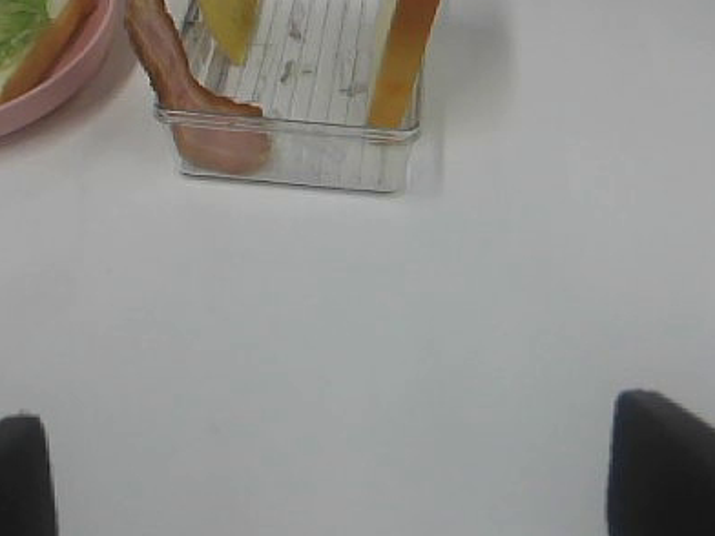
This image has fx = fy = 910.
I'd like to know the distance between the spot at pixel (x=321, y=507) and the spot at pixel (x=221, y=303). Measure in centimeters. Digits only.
11.1
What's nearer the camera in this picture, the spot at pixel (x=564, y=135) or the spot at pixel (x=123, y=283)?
spot at pixel (x=123, y=283)
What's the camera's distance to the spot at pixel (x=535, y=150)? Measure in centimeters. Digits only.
50.2
